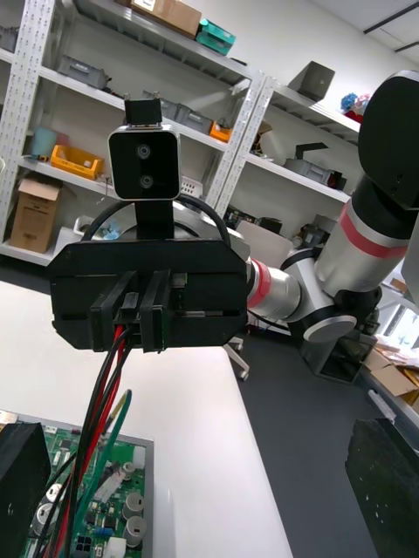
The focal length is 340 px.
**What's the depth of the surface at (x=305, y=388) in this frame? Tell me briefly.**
The camera is 2.51 metres from the surface at (x=305, y=388).

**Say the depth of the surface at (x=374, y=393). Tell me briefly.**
Maybe 2.69 metres.

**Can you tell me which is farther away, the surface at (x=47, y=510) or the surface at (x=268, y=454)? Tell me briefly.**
Probably the surface at (x=268, y=454).

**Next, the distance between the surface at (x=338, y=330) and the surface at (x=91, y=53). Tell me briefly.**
I get 2.86 metres.

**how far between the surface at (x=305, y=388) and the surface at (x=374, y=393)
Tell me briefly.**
That's roughly 0.64 metres.

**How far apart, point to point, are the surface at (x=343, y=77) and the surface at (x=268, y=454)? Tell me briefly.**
Around 2.75 metres.

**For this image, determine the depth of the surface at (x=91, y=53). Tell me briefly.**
Somewhere near 2.49 metres.

